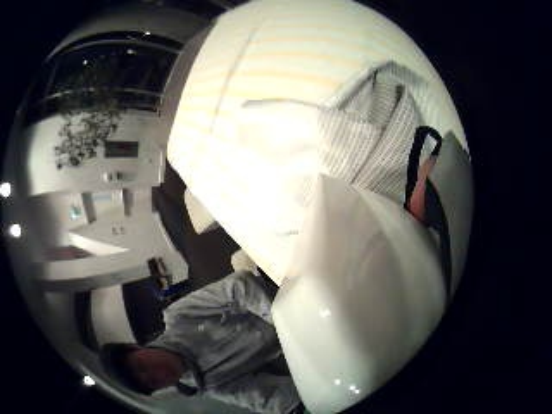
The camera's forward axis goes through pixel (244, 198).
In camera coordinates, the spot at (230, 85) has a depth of 31.1 cm.
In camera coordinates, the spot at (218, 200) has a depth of 38.0 cm.
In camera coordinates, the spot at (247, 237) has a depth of 31.7 cm.
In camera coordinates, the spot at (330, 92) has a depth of 16.1 cm.
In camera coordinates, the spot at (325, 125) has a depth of 13.0 cm.
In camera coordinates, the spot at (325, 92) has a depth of 16.7 cm.
